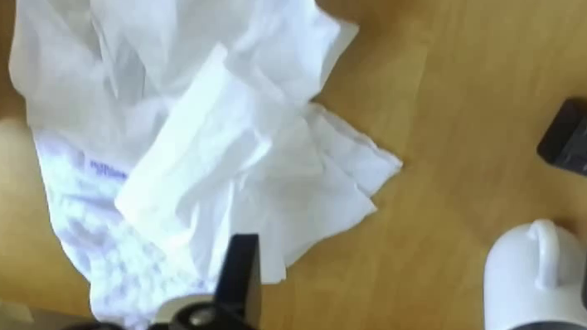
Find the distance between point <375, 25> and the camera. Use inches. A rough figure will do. I'd estimate 15 in.
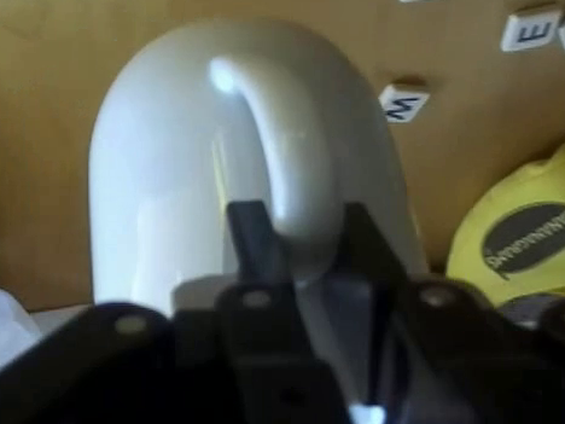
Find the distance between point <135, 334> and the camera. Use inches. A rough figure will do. I'd estimate 5 in.
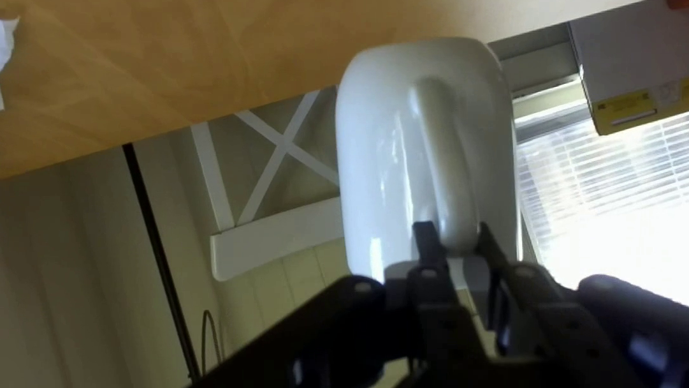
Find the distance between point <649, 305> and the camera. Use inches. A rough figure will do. I'd estimate 4 in.
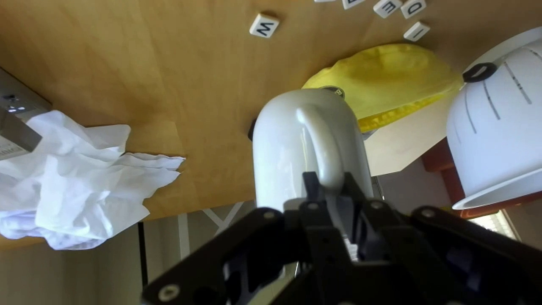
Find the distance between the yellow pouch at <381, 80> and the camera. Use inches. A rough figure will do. I'd estimate 12 in.
